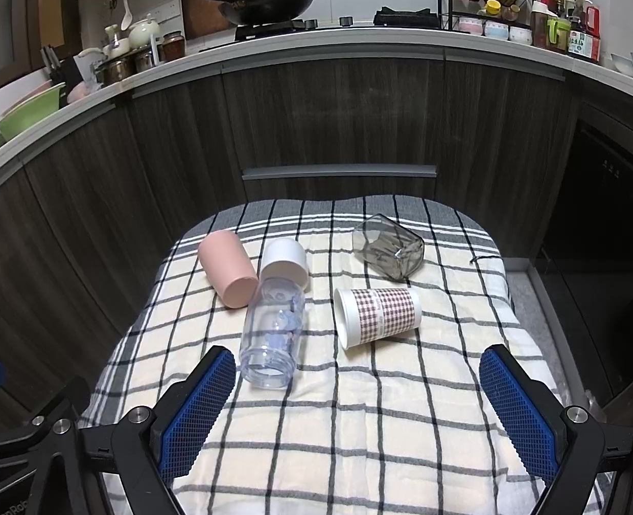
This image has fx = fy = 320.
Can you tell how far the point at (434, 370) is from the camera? The camera is 32.5 cm from the point at (434, 370).
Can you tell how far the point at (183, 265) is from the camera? The camera is 53.2 cm from the point at (183, 265).
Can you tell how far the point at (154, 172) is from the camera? The camera is 98.7 cm from the point at (154, 172).
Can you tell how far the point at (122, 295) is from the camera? The camera is 90.5 cm from the point at (122, 295).
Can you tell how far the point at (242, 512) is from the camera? The camera is 22.7 cm from the point at (242, 512).
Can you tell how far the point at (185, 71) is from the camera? The camera is 74.3 cm from the point at (185, 71).
